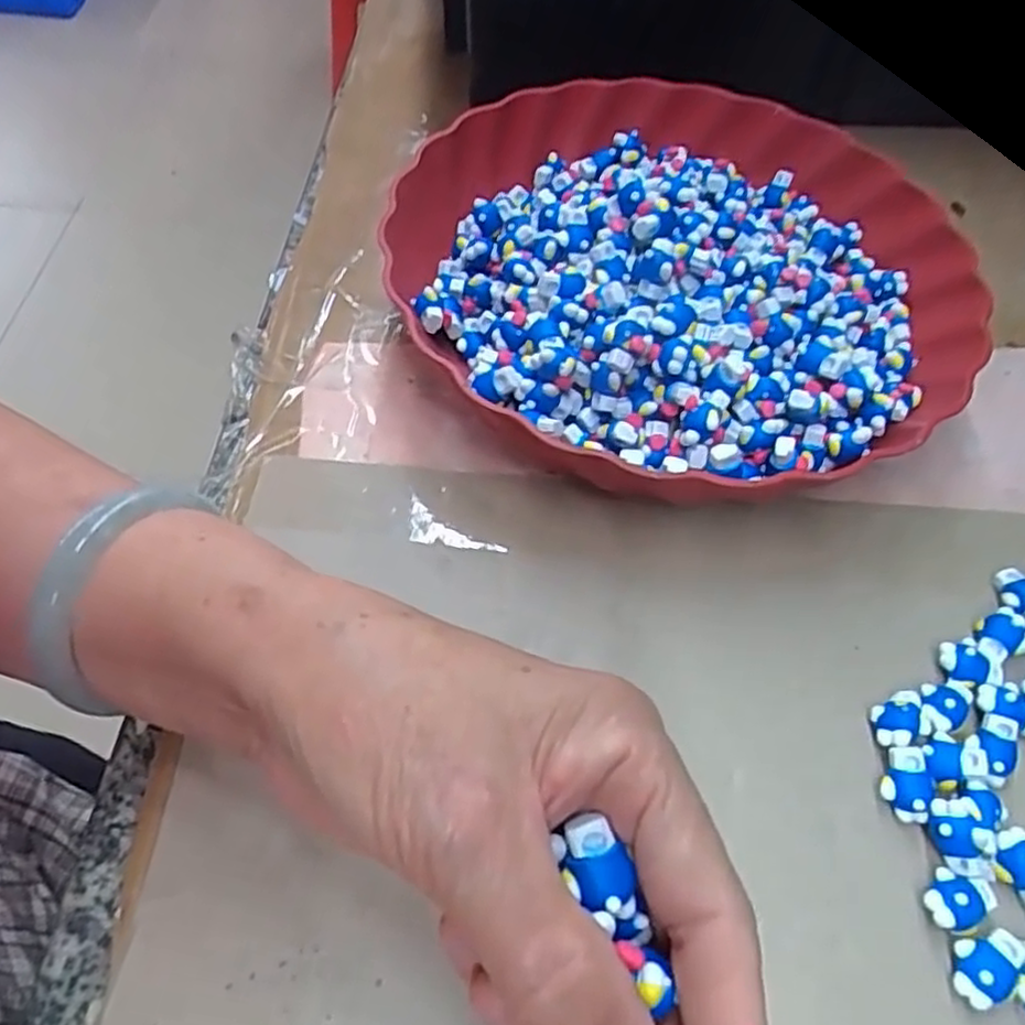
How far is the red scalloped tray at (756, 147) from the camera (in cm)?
35.6
